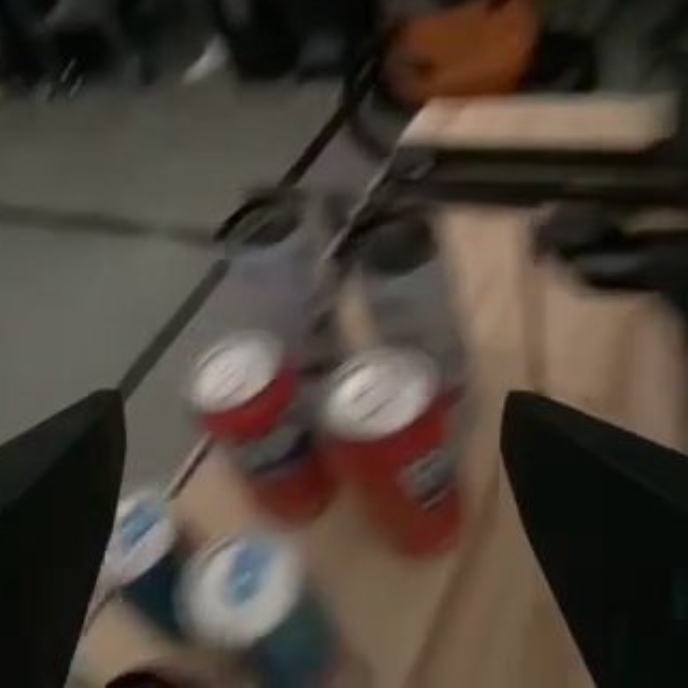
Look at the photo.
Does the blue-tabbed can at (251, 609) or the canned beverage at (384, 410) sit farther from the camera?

the canned beverage

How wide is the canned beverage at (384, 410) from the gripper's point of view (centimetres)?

5.7 centimetres

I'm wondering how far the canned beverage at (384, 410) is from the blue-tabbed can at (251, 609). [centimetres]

11.4 centimetres

